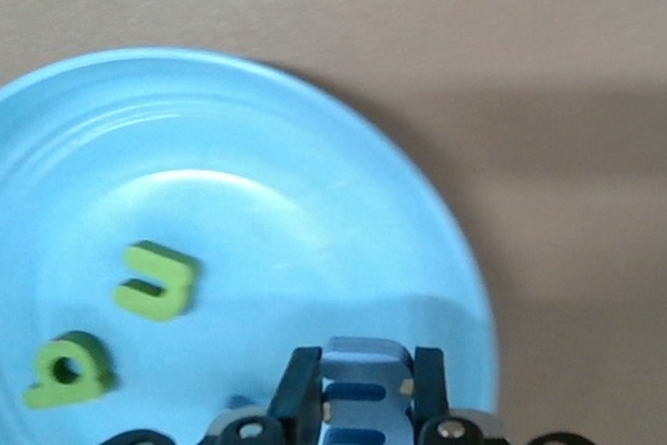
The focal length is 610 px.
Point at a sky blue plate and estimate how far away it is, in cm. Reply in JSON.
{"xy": [212, 157], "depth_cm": 20.1}
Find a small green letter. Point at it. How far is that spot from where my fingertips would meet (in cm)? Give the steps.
Where the fingertips would meet: pixel (365, 406), depth ≈ 16.4 cm
Small green letter: pixel (158, 302), depth ≈ 20.3 cm
Ahead = object depth - fingertip depth = 20.3 - 16.4 = 3.9 cm
Right of the fingertips ≈ -7.2 cm
Down from the fingertips ≈ -2.0 cm
Total distance = √(ahead² + right² + down²) = √(3.9² + (-7.2)² + (-2.0)²) = 8.4 cm
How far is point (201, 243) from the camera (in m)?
0.207
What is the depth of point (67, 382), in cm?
21.3
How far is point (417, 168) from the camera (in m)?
0.202
